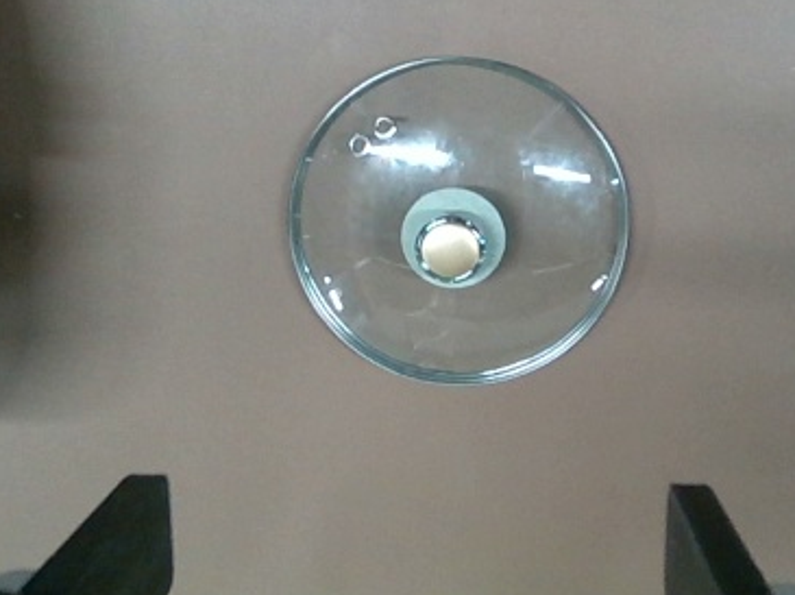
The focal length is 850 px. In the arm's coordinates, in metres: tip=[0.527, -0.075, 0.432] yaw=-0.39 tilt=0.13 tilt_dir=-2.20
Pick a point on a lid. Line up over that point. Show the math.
Lid: at (462, 212)
Spot straight below the gripper: (476, 166)
Offset right in the image ~ -0.008 m
Offset up in the image ~ -0.023 m
Image right, in the arm's axes = (cos(yaw), sin(yaw)) = (cos(-0.39), sin(-0.39)) = (0.925, -0.380)
Image up, in the arm's axes = (-sin(yaw), cos(yaw)) = (0.380, 0.925)
Move = offset right * image right + offset up * image up = -0.008 * (0.925, -0.380) + (-0.023) * (0.380, 0.925) = (-0.016, -0.018) m
New position = tip + move = (0.527, -0.075) + (-0.016, -0.018) = (0.511, -0.093) m
Distance to move = sqrt((-0.016)**2 + (-0.018)**2) = 0.024 m
Already lined up (within 0.02 m)? 0.024 >= 0.02, so no
